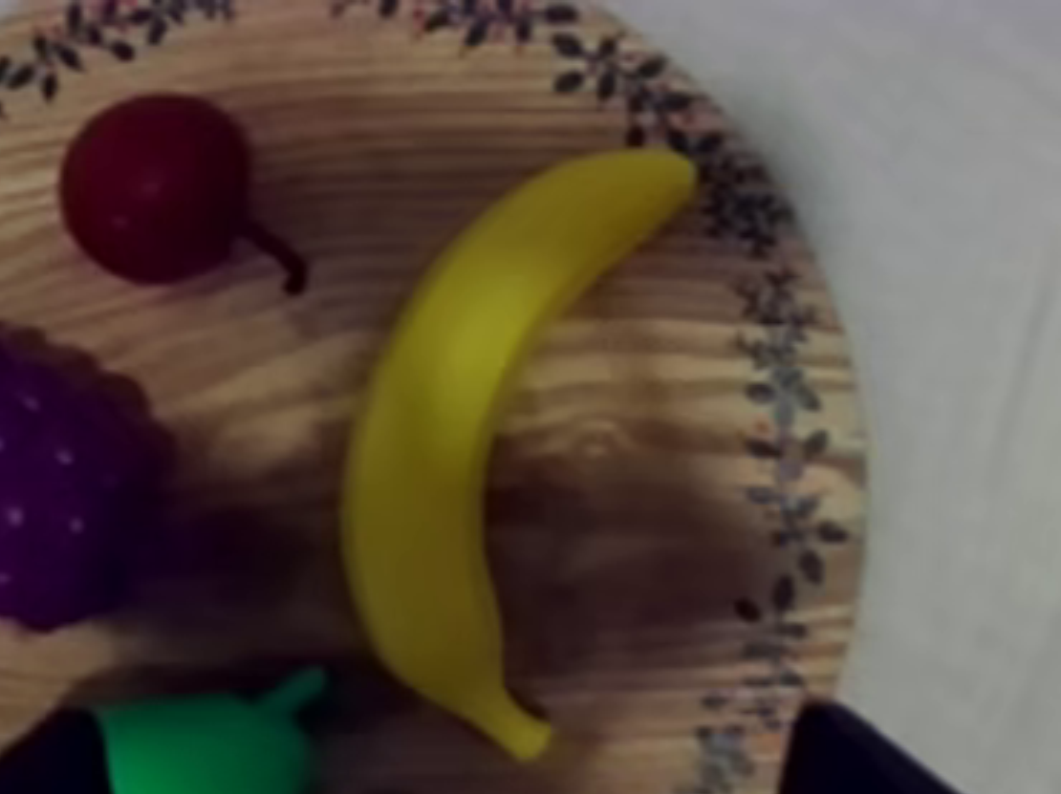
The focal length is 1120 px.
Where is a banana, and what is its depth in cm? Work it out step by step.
Pixel: (595, 204)
Endpoints: (422, 694), (561, 165)
Span in pixels = sqrt((561 - 422)^2 + (694 - 165)^2) = 547 px
True span ≈ 12.6 cm
Distance from the camera = focal length * true span / span in pixels = 1120 * 12.6 / 547 = 25.8 cm
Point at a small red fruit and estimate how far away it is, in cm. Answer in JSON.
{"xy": [153, 184], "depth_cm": 23.1}
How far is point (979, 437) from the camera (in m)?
0.277
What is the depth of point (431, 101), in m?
0.264
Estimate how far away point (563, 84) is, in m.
0.261
